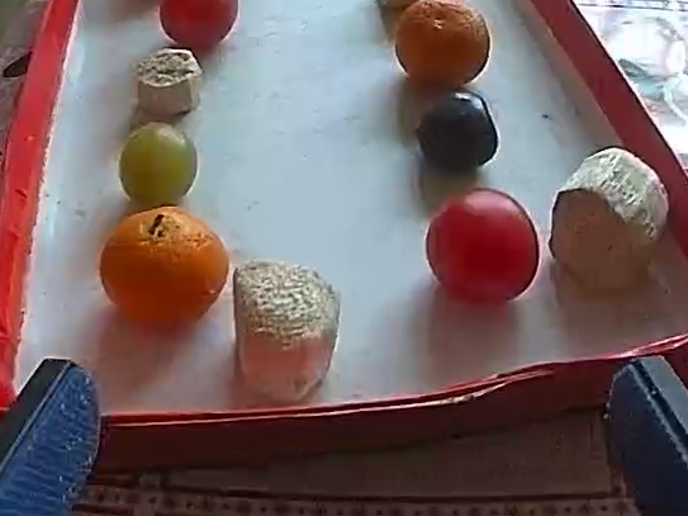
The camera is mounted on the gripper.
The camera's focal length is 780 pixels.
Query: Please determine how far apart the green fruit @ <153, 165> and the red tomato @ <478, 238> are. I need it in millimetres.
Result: 102 millimetres.
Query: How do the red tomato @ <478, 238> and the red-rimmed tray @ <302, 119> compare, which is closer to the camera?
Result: The red tomato.
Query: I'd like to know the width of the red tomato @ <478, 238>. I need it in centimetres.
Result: 3.0 centimetres.
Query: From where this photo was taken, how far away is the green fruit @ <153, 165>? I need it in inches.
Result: 9.4 inches.
